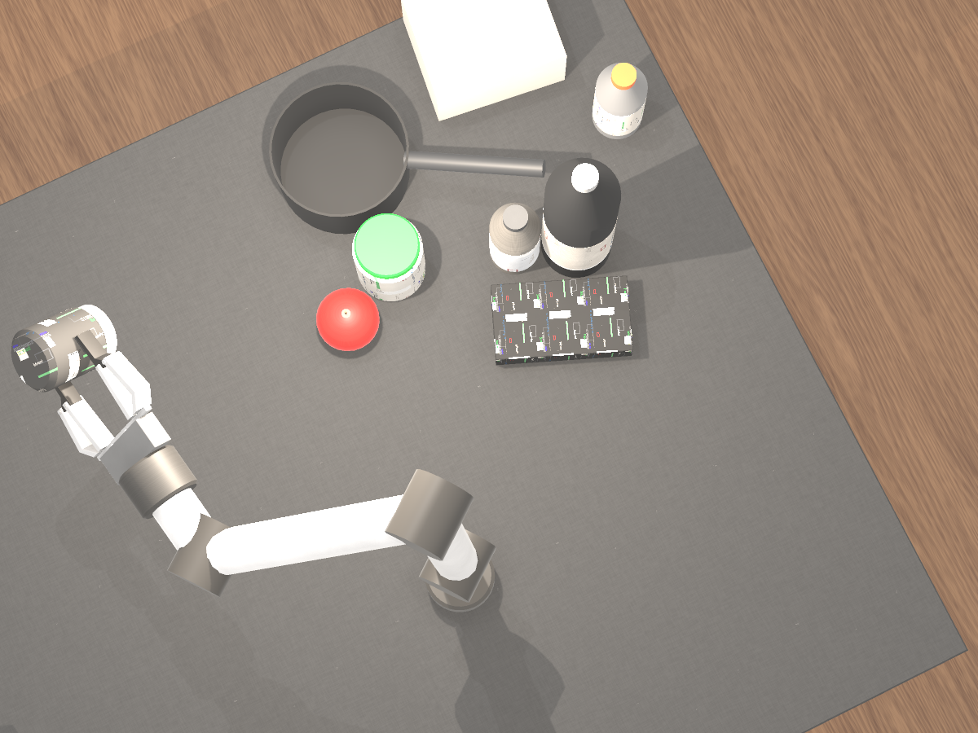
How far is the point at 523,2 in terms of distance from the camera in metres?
2.818

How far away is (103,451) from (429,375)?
491 millimetres

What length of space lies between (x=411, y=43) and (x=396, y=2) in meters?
0.752

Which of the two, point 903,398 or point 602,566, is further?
point 903,398

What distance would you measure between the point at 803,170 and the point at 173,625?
1338 mm

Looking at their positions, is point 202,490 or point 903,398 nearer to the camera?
point 202,490

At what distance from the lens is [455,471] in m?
2.805

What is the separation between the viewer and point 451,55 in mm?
2805

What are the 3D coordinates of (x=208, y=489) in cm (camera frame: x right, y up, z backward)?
(-34.3, -15.1, -280.2)

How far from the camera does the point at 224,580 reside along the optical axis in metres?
2.427

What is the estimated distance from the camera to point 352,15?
362.7 centimetres

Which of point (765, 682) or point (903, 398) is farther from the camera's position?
point (903, 398)

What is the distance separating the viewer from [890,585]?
9.111 feet

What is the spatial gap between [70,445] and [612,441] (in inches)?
26.16

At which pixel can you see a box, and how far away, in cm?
(561, 320), 280.4 cm

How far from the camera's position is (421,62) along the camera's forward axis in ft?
9.326

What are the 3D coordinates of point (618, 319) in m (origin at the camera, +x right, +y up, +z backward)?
(0.158, 0.057, -2.804)

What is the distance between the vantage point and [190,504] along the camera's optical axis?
7.979ft
